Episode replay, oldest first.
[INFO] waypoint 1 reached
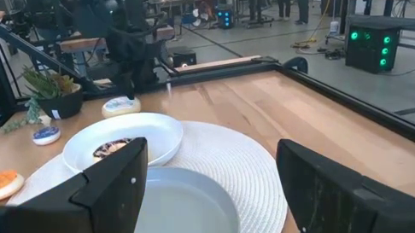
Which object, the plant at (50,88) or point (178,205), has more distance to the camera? The plant at (50,88).
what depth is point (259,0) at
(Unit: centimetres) 479.0 centimeters.
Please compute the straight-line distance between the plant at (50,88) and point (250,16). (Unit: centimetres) 474.5 centimeters.
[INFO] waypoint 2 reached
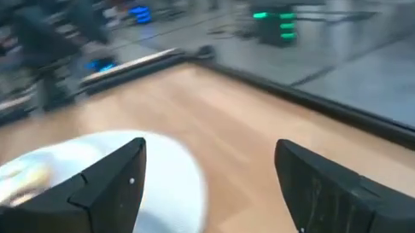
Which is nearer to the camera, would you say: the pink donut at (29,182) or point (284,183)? Point (284,183).
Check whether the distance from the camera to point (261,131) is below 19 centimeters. No.
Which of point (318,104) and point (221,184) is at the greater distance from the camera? Point (318,104).
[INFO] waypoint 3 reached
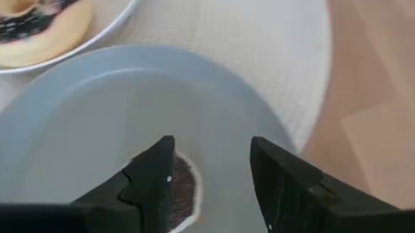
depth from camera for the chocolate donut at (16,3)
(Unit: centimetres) 16.4 centimeters.
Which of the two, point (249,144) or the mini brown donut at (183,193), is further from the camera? Point (249,144).
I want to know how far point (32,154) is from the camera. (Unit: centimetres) 16.9 centimeters.
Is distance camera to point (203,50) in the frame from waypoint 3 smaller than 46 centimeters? Yes.
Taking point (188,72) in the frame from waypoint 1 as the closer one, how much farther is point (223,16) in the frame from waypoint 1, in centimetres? 395.4 centimeters.
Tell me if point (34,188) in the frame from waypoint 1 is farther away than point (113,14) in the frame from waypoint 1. No.
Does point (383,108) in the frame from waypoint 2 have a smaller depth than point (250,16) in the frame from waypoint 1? Yes.
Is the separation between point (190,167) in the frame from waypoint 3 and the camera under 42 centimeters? Yes.
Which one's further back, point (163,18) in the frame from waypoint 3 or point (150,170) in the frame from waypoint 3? Point (163,18) in the frame from waypoint 3.
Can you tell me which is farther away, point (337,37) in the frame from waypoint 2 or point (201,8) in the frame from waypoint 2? Point (201,8) in the frame from waypoint 2.
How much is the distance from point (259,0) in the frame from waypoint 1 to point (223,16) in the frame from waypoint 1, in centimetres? 67.5 centimeters.
